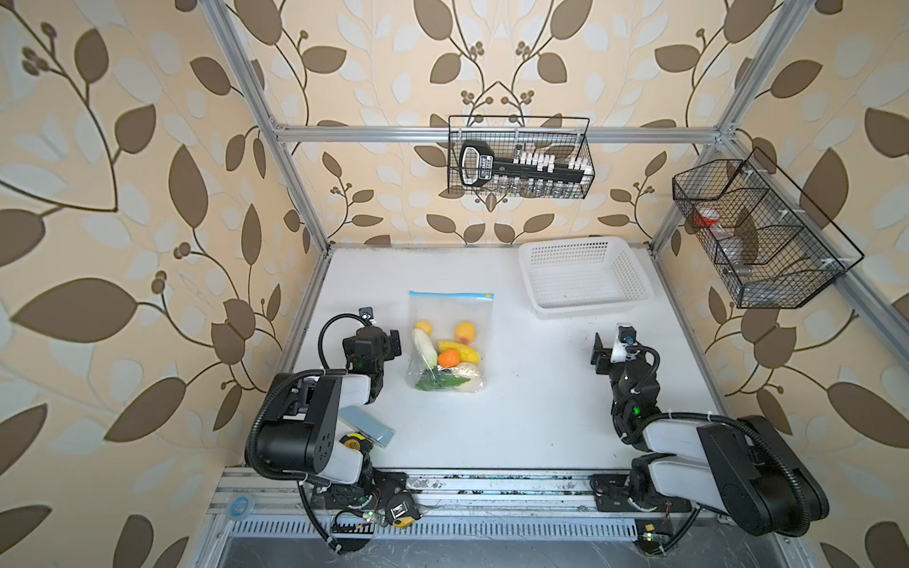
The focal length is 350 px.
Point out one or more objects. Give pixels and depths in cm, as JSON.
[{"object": "black socket tool set", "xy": [479, 165], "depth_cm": 85.6}, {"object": "grey blue flat plate", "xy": [360, 420], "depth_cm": 85.4}, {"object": "red capped item in basket", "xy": [710, 217], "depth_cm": 82.0}]
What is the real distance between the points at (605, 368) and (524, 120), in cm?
66.2
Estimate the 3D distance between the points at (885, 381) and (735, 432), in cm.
33.6
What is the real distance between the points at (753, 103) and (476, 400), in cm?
100.2
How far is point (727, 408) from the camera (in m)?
0.924
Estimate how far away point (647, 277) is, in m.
1.004
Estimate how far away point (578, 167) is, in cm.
83.8
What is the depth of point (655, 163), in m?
1.020
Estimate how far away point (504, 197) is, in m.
1.118
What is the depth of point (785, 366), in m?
0.763
